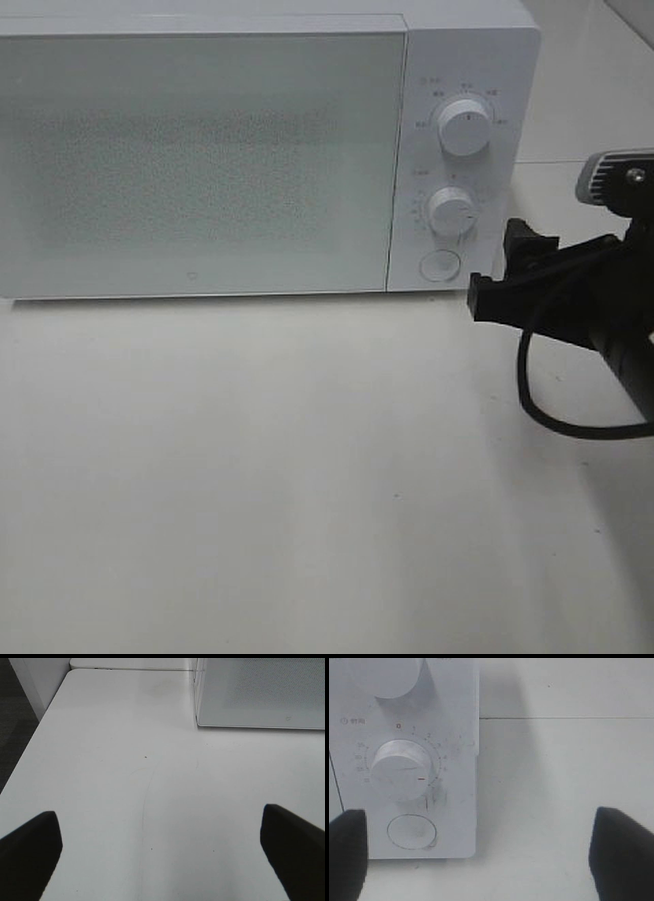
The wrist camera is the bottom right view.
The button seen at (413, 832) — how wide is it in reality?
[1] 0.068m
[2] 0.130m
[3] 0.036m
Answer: 3
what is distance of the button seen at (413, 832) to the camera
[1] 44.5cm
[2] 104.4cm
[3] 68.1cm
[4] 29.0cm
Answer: 4
